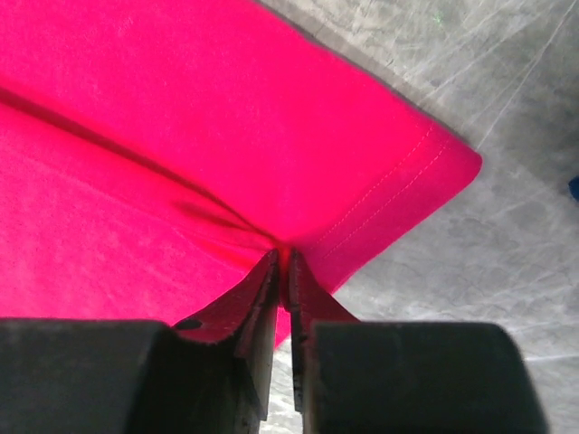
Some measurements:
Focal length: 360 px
Query: Camera-to-pixel [67, 59] range?
[1] 0.234m
[2] 0.065m
[3] 0.034m
[4] 0.123m
Result: [4]
Query: Camera-to-pixel [16, 195] range?
[1] 0.043m
[2] 0.167m
[3] 0.022m
[4] 0.085m
Result: [2]
Query: Camera-to-pixel [518, 282] range?
[1] 0.068m
[2] 0.149m
Result: [2]
